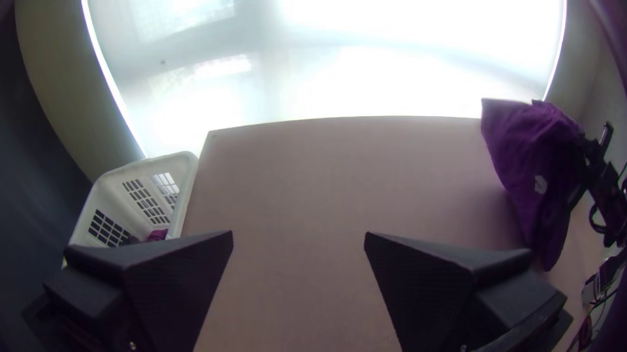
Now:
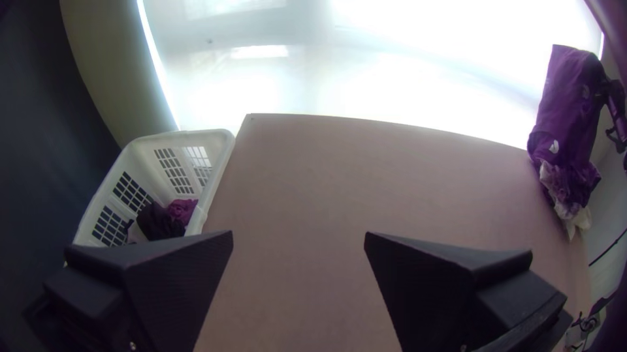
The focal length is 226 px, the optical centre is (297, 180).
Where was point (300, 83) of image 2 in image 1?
[260, 91]
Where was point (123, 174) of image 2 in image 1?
[96, 212]
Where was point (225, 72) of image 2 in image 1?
[182, 92]
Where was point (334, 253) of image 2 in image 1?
[320, 264]
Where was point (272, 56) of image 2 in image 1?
[227, 68]
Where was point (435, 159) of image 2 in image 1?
[410, 147]
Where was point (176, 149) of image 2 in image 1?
[143, 179]
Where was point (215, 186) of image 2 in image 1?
[184, 209]
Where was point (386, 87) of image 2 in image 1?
[349, 82]
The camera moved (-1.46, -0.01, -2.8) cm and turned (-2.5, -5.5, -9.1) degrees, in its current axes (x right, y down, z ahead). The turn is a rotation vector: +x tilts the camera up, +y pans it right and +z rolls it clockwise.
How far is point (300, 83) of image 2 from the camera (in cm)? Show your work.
Match in image 1: (260, 91)
Lens distortion: too large to triangulate
Depth by eye ≈ 64.8 cm
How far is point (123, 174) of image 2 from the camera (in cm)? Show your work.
Match in image 1: (96, 212)
Lens distortion: too large to triangulate
Depth by eye ≈ 54.0 cm
